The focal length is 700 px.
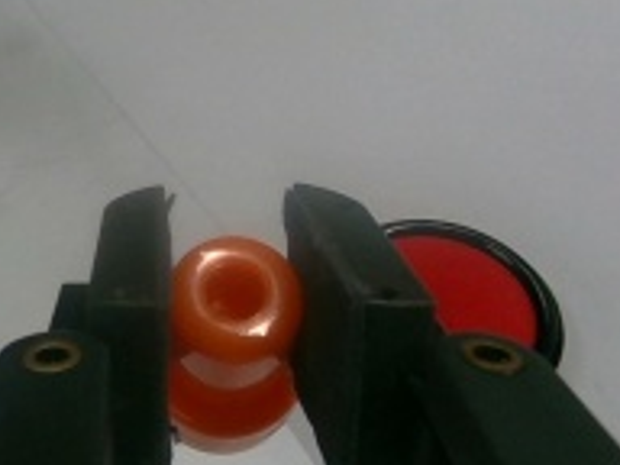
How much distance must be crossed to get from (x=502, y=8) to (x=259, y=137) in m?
0.136

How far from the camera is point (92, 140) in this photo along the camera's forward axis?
0.281 m

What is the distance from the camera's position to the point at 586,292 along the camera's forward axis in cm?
23.2

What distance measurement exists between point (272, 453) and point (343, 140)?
130 millimetres

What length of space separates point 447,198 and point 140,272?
19.1 cm

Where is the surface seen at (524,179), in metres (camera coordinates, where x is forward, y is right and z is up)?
(0.265, 0.073, 0.019)

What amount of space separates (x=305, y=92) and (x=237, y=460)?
0.536 feet

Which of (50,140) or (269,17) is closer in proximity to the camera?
(50,140)

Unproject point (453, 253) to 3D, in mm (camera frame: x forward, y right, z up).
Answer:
(226, 42, -6)

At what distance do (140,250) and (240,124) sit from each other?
20.7 centimetres

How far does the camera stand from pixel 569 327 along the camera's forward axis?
22.4cm

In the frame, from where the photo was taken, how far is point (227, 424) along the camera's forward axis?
0.097 meters

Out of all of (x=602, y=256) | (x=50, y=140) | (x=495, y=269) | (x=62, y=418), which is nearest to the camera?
(x=62, y=418)

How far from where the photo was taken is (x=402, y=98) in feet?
0.971

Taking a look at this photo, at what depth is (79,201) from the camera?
257 millimetres

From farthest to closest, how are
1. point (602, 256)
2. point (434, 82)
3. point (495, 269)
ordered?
point (434, 82)
point (602, 256)
point (495, 269)

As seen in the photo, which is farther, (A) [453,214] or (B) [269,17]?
(B) [269,17]

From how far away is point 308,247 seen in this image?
93 mm

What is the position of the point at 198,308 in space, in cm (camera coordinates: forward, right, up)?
(9.0, -1.5, -1.0)

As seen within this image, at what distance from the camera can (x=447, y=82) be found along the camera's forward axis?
0.994 ft

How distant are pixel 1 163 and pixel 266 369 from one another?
0.718 feet

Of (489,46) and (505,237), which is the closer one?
(505,237)

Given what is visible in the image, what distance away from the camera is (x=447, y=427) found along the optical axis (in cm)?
7.0
